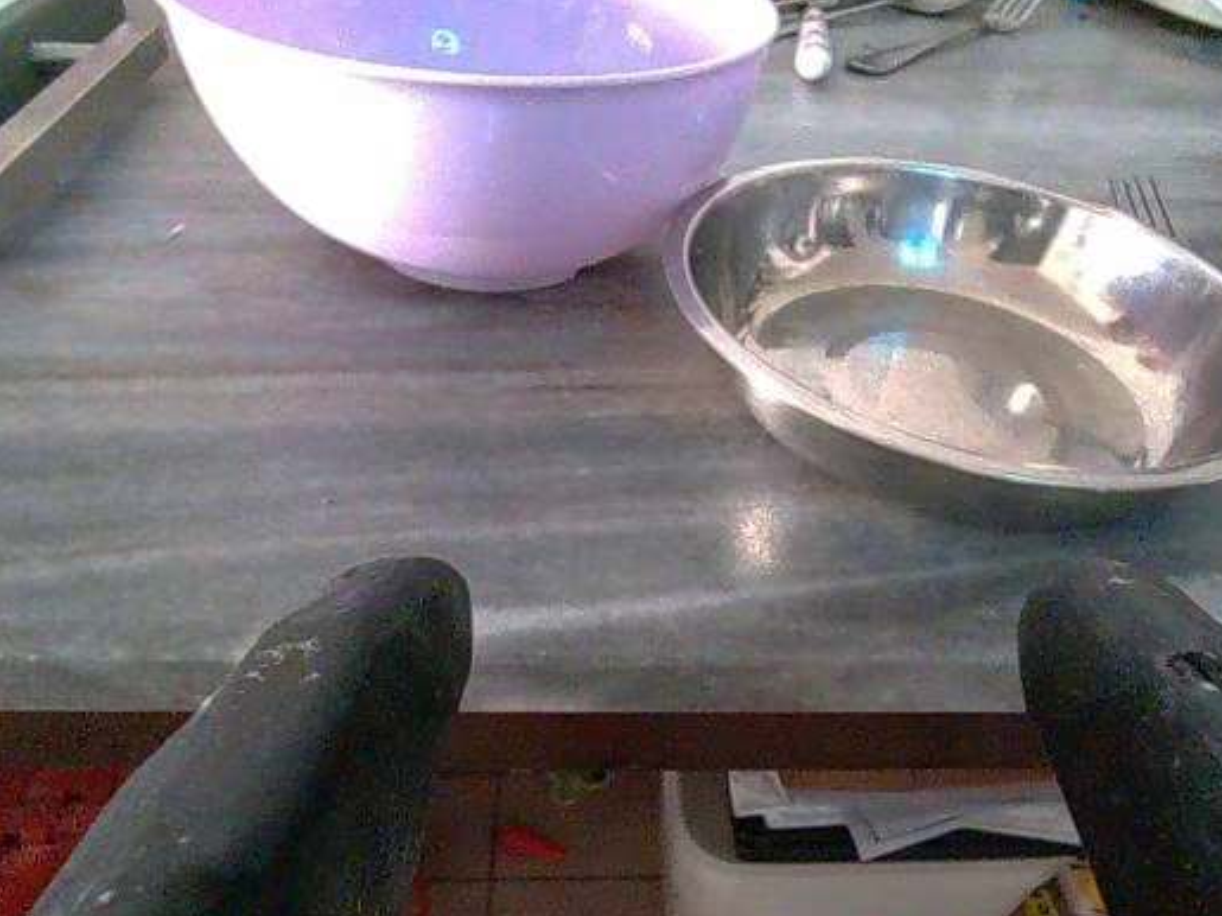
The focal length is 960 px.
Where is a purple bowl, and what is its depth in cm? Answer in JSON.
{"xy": [485, 138], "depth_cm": 18.1}
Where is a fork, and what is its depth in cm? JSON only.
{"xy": [1135, 193], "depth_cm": 33.6}
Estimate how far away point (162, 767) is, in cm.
6.3
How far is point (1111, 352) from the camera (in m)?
0.238
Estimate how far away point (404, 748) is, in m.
0.083
